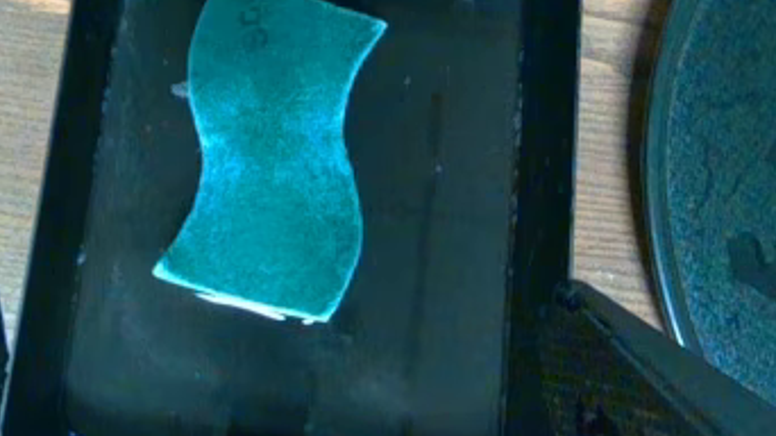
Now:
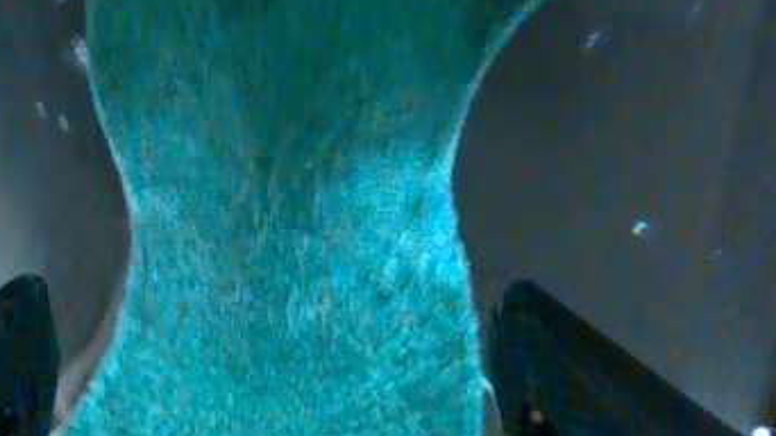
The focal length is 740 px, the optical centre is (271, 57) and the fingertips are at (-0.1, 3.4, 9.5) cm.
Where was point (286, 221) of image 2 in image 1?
[273, 132]
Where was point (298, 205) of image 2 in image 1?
[277, 126]
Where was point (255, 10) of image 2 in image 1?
[259, 50]
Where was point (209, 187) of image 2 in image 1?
[240, 127]
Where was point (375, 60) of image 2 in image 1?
[307, 69]
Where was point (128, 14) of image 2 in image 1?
[207, 56]
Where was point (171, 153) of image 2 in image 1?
[224, 115]
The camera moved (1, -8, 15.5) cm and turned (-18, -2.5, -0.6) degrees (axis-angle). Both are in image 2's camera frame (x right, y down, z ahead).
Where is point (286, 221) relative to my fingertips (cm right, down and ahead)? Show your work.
Same point in image 1: (273, 132)
Lens distortion: small
Without the rotation = (273, 132) rotated by (18, 2.5, 0.6) degrees = (306, -103)
Parallax in y = -103 - 221 = -324 px
Pixels from centre = -103 - 57 = -160 px
Depth = (focal length × move down - pixels from centre × move ahead) / parallax = (740 × (-8) - (-160) × 15.5) / (-324) = (-5920 - (-2480)) / (-324) = -3440 / (-324) = 10.6 cm
Right of the camera = (x - centre x) × depth / focal length = (286 - 271) × 10.6 / 740 = 0.2 cm
Down from the camera = (y - centre y) × depth / focal length = (221 - 57) × 10.6 / 740 = 2.3 cm
Offset = (right, down, depth) - fingertips = (0.2, 2.3, 10.6) - (-0.1, 3.4, 9.5) = (0.3, -1.1, 1.1) cm
Between the fingers? maybe
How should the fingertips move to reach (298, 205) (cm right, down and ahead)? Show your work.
Same point in image 1: (277, 126)
Lens distortion: small
Without the rotation = (277, 126) rotated by (18, 2.5, 0.6) degrees = (311, -109)
Parallax in y = -109 - 205 = -314 px
Pixels from centre = -109 - 57 = -166 px
Depth = (focal length × move down - pixels from centre × move ahead) / parallax = (740 × (-8) - (-166) × 15.5) / (-314) = (-5920 - (-2573)) / (-314) = -3347 / (-314) = 10.7 cm
Right of the camera = (x - centre x) × depth / focal length = (298 - 271) × 10.7 / 740 = 0.4 cm
Down from the camera = (y - centre y) × depth / focal length = (205 - 57) × 10.7 / 740 = 2.1 cm
Offset = (right, down, depth) - fingertips = (0.4, 2.1, 10.7) - (-0.1, 3.4, 9.5) = (0.5, -1.3, 1.2) cm
Between the fingers? no
